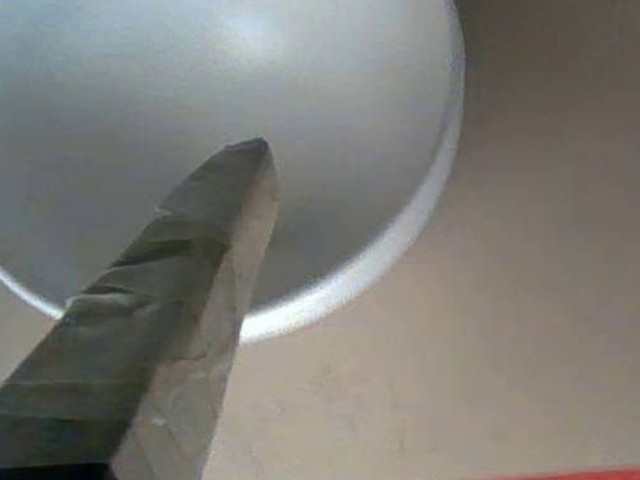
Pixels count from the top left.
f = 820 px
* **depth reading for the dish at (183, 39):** 0.23 metres
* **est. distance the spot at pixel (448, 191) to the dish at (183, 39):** 0.08 metres
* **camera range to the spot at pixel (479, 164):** 0.22 metres
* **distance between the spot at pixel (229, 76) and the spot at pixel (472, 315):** 0.09 metres
